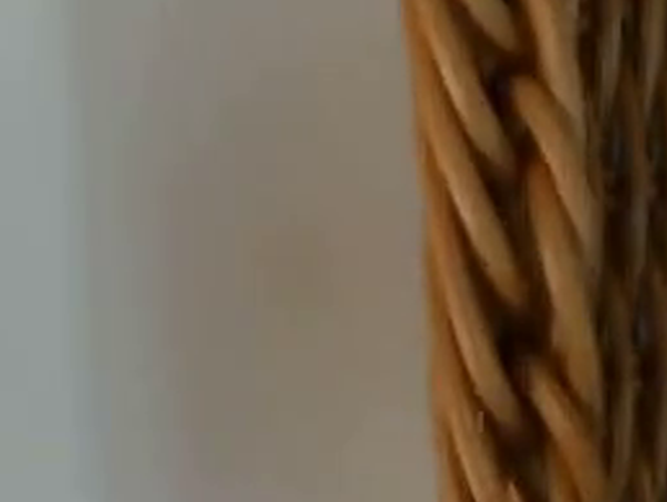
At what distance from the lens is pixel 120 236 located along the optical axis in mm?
196

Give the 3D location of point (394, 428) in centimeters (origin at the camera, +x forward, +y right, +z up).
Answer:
(20.1, 0.8, -2.2)

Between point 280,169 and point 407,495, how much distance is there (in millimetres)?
44

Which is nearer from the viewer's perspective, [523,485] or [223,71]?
[523,485]

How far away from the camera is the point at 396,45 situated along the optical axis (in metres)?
0.204

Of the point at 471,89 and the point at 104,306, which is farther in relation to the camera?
the point at 104,306

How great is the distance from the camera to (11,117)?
0.194 m

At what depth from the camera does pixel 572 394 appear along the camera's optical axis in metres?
0.144

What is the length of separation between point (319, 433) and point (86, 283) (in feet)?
0.114

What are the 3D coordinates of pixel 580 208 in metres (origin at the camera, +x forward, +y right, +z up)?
(0.147, 0.023, 0.004)

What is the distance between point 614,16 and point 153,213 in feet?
0.203

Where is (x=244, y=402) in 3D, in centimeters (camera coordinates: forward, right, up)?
(19.7, -1.1, -1.9)

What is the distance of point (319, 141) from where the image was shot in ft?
0.666

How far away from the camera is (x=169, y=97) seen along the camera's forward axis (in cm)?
19.9

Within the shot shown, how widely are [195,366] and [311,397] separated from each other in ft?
0.050

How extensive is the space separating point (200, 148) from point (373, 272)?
0.027 metres

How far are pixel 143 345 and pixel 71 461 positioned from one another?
17 mm

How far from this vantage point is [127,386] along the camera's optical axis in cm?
19.4

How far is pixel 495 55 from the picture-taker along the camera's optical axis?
147 millimetres

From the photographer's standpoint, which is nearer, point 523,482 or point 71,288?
point 523,482

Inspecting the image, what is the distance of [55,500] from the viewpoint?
0.190 m
